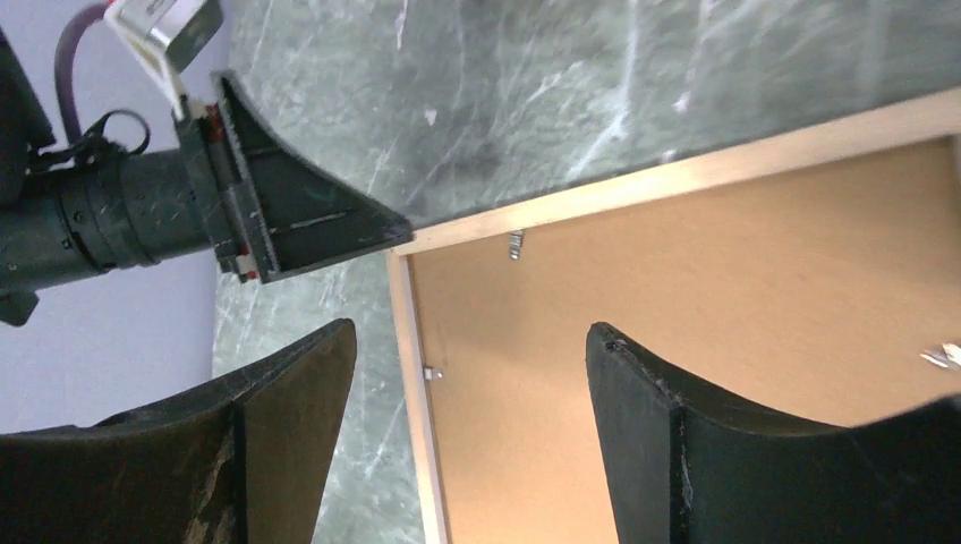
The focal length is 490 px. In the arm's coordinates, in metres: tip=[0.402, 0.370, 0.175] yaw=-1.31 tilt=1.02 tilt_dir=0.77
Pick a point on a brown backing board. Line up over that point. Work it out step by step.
Brown backing board: pixel (779, 278)
Going straight down, the gripper lands at: (649, 297)
Error right in the picture ~ 0.061 m
Error up in the picture ~ 0.013 m
Picture right, in the arm's axes = (cos(yaw), sin(yaw)) = (cos(-1.31), sin(-1.31)) = (0.258, -0.966)
Picture up, in the arm's axes = (-sin(yaw), cos(yaw)) = (0.966, 0.258)
Move = error right * picture right + error up * picture up = 0.061 * (0.258, -0.966) + 0.013 * (0.966, 0.258) = (0.028, -0.056) m
Target = tip + move = (0.402, 0.370) + (0.028, -0.056) = (0.430, 0.314) m
Distance to move = sqrt(0.028**2 + (-0.056)**2) = 0.063 m
Already lined up (within 0.02 m)? 0.063 >= 0.02, so no
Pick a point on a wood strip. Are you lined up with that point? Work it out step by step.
Wood strip: pixel (919, 119)
Going straight down, the gripper lands at: (649, 297)
Error right in the picture ~ 0.108 m
Error up in the picture ~ 0.075 m
Picture right, in the arm's axes = (cos(yaw), sin(yaw)) = (cos(-1.31), sin(-1.31)) = (0.258, -0.966)
Picture up, in the arm's axes = (-sin(yaw), cos(yaw)) = (0.966, 0.258)
Move = error right * picture right + error up * picture up = 0.108 * (0.258, -0.966) + 0.075 * (0.966, 0.258) = (0.100, -0.085) m
Target = tip + move = (0.402, 0.370) + (0.100, -0.085) = (0.502, 0.285) m
Distance to move = sqrt(0.100**2 + (-0.085)**2) = 0.131 m
Lined up (within 0.02 m)? 0.131 >= 0.02, so no
